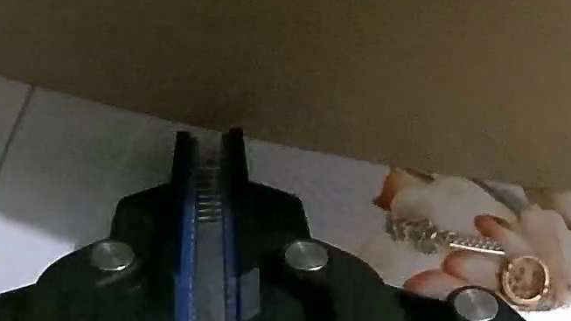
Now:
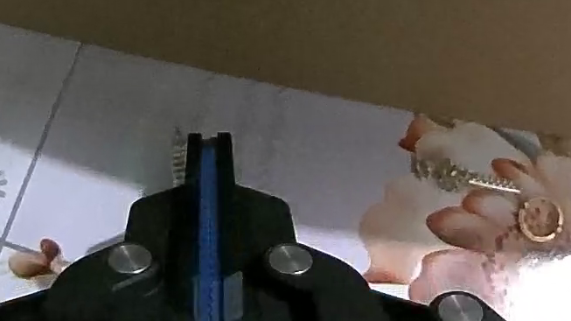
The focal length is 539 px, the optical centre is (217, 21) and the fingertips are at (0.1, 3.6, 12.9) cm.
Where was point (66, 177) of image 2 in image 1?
[13, 236]
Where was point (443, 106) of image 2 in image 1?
[422, 161]
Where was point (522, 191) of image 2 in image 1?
[506, 252]
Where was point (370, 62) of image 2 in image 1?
[349, 107]
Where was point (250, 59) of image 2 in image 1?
[217, 104]
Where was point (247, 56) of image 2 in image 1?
[214, 101]
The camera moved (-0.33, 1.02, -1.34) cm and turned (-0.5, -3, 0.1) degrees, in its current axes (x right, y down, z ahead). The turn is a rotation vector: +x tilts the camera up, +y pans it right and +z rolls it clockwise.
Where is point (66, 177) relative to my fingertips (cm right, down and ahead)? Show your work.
In image 1: (13, 236)
Lens distortion: too large to triangulate
Depth by eye ≈ 13.3 cm
Right of the camera ≈ -4.0 cm
Down from the camera ≈ 4.1 cm
From the fingertips = (right, down, depth) − fingertips = (-4.0, 4.1, 13.3) − (0.1, 3.6, 12.9) = (-4.1, 0.5, 0.4) cm
Between the fingers? maybe
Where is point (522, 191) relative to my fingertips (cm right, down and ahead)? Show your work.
In image 1: (506, 252)
Lens distortion: too large to triangulate
Depth by eye ≈ 11.7 cm
Right of the camera ≈ 7.8 cm
Down from the camera ≈ 4.4 cm
From the fingertips = (right, down, depth) − fingertips = (7.8, 4.4, 11.7) − (0.1, 3.6, 12.9) = (7.7, 0.8, -1.2) cm
Between the fingers? no
